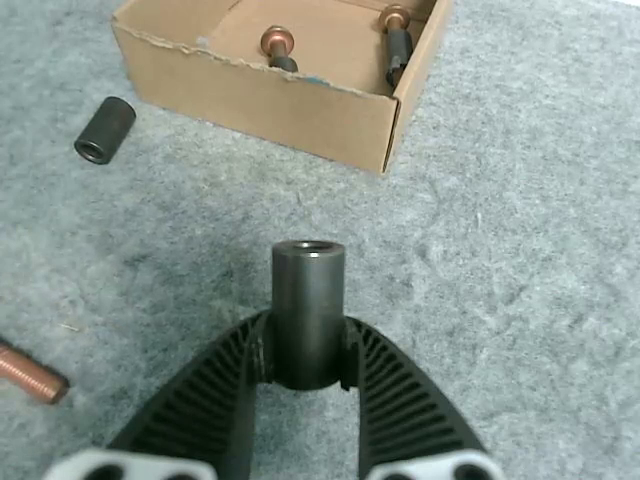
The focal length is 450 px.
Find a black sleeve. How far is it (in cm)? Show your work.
Pixel: (307, 311)
Edges: (306, 390), (309, 240)
Size in pixels = √((309 − 306)² + (390 − 240)²) = 150 px
Real size ≈ 3.8 cm
Distance from the camera = focal length × real size / size in pixels = 450 × 3.8 / 150 = 11.4 cm
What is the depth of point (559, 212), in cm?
23.0
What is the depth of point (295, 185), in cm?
23.3
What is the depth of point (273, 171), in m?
0.24
